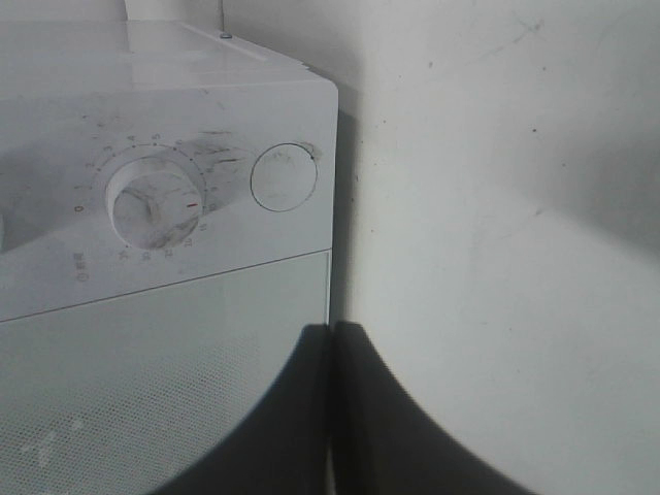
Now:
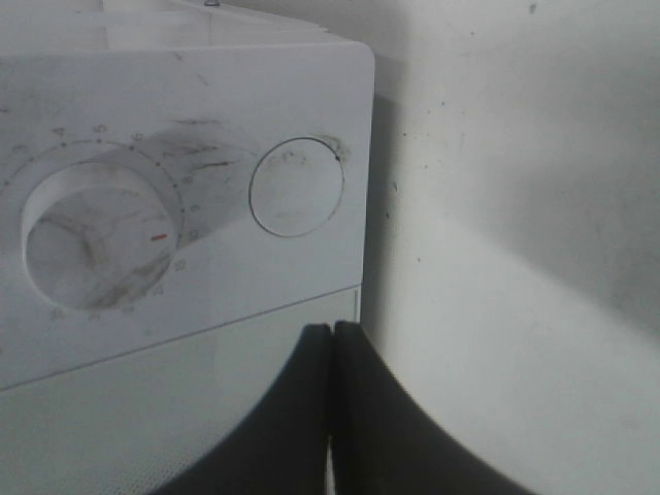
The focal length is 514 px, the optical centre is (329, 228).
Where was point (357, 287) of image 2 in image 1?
[328, 250]
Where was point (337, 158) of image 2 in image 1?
[312, 157]
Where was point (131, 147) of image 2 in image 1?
[174, 149]
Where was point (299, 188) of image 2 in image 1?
[285, 177]
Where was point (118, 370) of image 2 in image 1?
[160, 297]
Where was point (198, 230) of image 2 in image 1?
[216, 204]
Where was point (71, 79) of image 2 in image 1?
[141, 106]
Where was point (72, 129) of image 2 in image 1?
[140, 136]
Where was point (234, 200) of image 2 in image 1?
[240, 184]
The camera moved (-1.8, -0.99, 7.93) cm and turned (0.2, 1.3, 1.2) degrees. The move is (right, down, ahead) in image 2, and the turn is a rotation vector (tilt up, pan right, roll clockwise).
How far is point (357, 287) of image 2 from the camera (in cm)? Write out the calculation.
Same point in image 1: (328, 250)
Lens distortion: small
Corrected for the turn = (328, 250) rotated by (-0.2, -1.3, -1.2) degrees = (317, 252)
Parallax in x = 317 - 357 = -40 px
Pixels from centre = 317 - 329 = -12 px
Depth = (focal length * move right - pixels from centre * move ahead) / parallax = (514 * (-1.8) - (-12) * 7.93) / (-40) = (-925.2 - (-95.16)) / (-40) = -830.04 / (-40) = 20.8 cm
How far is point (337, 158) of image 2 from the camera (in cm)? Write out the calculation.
Same point in image 1: (312, 157)
Lens distortion: small
Corrected for the turn = (312, 157) rotated by (-0.2, -1.3, -1.2) degrees = (299, 159)
Parallax in x = 299 - 337 = -38 px
Pixels from centre = 299 - 329 = -30 px
Depth = (focal length * move right - pixels from centre * move ahead) / parallax = (514 * (-1.8) - (-30) * 7.93) / (-38) = (-925.2 - (-237.9)) / (-38) = -687.3 / (-38) = 18.1 cm
